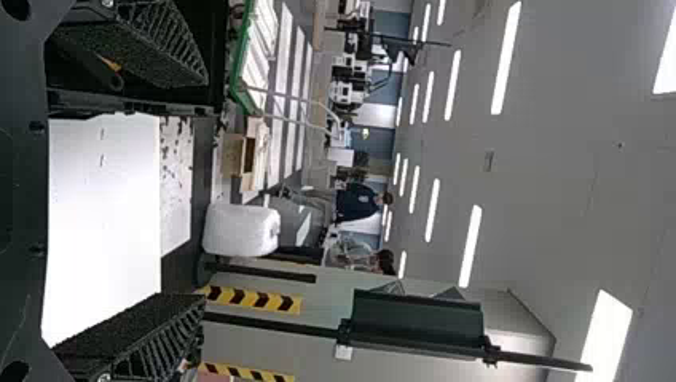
**Distance to the surface at [302, 37] exceeds distance to the surface at [166, 187] by how much?
a. 20.7 feet b. 10.9 feet**
b.

**Depth reading at the surface at [525, 32]?
a. 20.8 feet b. 12.2 feet**
b.

**which is nearer, the surface at [96, 311] or the surface at [362, 314]
a. the surface at [362, 314] b. the surface at [96, 311]**
b.

